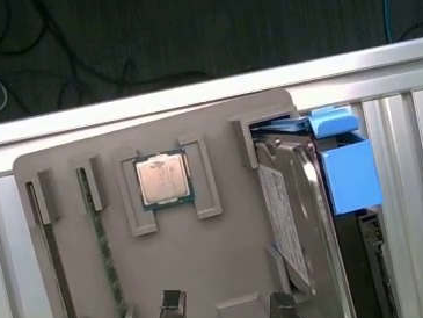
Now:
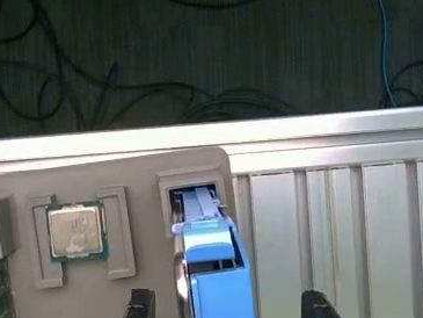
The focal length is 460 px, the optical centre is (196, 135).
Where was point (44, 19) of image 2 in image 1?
[54, 26]
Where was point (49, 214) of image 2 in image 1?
[137, 166]
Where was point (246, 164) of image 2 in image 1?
[306, 102]
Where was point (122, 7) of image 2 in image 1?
[127, 6]
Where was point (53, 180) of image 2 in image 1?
[135, 136]
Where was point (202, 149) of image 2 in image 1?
[264, 92]
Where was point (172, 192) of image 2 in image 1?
[250, 127]
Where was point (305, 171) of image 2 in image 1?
[360, 102]
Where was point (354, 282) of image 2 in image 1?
[418, 199]
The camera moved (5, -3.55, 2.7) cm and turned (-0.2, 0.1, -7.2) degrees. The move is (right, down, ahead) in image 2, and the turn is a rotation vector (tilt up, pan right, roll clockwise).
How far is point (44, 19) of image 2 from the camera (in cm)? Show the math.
Same point in image 1: (54, 26)
Lens distortion: small
With the camera's turn undone = (54, 26) rotated by (0.2, -0.1, 7.2) degrees = (68, 7)
Shift in x = 68 - 44 = 24 px
Pixels from centre = 68 - 196 = -128 px
Depth = (focal length * move right - pixels from centre * move ahead) / shift = (460 * 5 - (-128) * 2.7) / 24 = (2300 - (-345.6)) / 24 = 2645.6 / 24 = 110.2 cm
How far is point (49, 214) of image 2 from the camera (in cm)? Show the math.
Same point in image 1: (137, 166)
Lens distortion: small
With the camera's turn undone = (137, 166) rotated by (0.2, -0.1, 7.2) degrees = (133, 157)
Shift in x = 133 - 49 = 84 px
Pixels from centre = 133 - 196 = -63 px
Depth = (focal length * move right - pixels from centre * move ahead) / shift = (460 * 5 - (-63) * 2.7) / 84 = (2300 - (-170.1)) / 84 = 2470.1 / 84 = 29.4 cm
